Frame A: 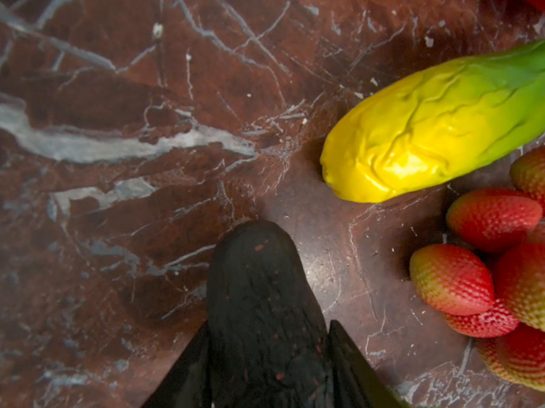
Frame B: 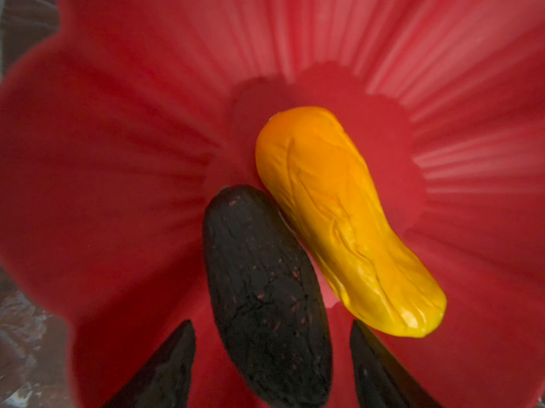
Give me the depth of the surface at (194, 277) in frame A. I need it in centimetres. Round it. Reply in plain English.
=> The surface at (194, 277) in frame A has a depth from the camera of 11 centimetres.
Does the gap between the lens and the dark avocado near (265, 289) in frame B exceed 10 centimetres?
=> no
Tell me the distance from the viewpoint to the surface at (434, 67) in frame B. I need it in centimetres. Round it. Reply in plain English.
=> From the lens, the surface at (434, 67) in frame B is about 13 centimetres away.
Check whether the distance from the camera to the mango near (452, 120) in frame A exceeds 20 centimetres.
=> no
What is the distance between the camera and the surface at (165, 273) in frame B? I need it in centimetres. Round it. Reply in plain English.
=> The camera sees the surface at (165, 273) in frame B at a depth of 11 centimetres.
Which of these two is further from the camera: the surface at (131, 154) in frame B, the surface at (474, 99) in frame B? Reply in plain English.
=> For the surface at (131, 154) in frame B versus the surface at (474, 99) in frame B, the deeper object is the surface at (474, 99) in frame B.
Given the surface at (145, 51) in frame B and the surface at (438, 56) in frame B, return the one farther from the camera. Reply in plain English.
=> Seen from the camera, of the surface at (145, 51) in frame B and the surface at (438, 56) in frame B the further one is the surface at (438, 56) in frame B.
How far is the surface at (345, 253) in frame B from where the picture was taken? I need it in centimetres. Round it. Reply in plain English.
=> The surface at (345, 253) in frame B has a depth from the camera of 10 centimetres.
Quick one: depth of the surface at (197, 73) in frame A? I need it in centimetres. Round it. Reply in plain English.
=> Seen from the camera, the surface at (197, 73) in frame A lies at a depth of 9 centimetres.
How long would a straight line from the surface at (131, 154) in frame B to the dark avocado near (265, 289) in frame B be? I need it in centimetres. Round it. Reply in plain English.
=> The direct distance between the surface at (131, 154) in frame B and the dark avocado near (265, 289) in frame B works out to 7 centimetres.
